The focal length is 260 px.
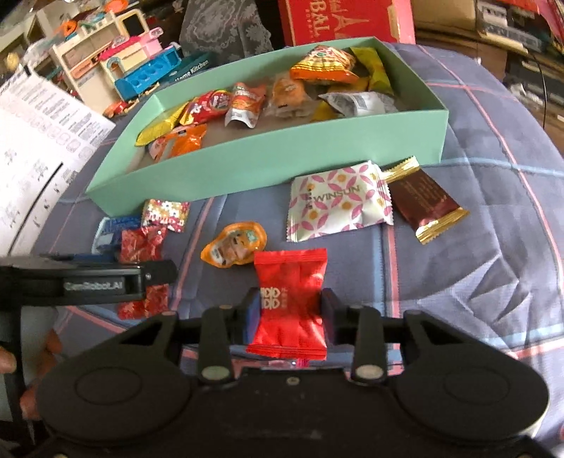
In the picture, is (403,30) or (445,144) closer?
(445,144)

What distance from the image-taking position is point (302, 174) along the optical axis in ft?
0.747

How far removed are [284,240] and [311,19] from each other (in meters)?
0.624

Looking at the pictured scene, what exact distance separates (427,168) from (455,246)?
0.265 feet

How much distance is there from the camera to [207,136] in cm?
31.4

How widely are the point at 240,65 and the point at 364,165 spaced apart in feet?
0.923

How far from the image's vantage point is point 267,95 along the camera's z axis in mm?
332

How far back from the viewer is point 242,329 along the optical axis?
0.095 metres

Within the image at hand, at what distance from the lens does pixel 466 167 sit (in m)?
0.197

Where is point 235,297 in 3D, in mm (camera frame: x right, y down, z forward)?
(-41, 47, 183)

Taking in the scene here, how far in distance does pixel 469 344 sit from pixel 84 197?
506 mm

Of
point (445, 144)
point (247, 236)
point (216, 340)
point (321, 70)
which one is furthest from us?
point (321, 70)

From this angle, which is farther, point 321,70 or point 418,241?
point 321,70

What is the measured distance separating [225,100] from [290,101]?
128 millimetres

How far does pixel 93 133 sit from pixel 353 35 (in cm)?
73.3

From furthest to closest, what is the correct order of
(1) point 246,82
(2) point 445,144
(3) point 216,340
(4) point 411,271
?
(1) point 246,82
(2) point 445,144
(4) point 411,271
(3) point 216,340

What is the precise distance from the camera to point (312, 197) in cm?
20.6

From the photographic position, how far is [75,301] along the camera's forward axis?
4.11 inches

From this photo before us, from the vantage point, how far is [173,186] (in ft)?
0.772

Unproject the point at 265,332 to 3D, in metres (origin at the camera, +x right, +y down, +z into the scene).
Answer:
(-0.014, 0.053, 0.134)

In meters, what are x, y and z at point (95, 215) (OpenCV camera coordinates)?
(-0.284, -0.026, 0.301)

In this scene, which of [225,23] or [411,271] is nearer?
[411,271]

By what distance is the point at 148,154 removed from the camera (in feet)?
1.121
